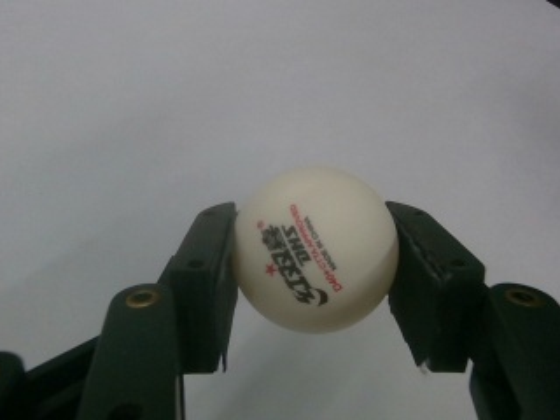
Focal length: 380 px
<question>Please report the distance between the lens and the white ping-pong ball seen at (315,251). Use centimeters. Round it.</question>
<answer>7 cm</answer>
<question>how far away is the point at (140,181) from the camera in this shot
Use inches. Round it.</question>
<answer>7 in</answer>
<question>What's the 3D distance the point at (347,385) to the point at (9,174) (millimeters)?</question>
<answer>182 mm</answer>
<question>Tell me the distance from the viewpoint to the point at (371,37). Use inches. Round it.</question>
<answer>12 in</answer>
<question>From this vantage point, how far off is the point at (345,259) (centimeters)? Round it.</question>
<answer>7 cm</answer>
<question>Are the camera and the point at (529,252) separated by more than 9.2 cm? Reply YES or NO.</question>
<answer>YES</answer>
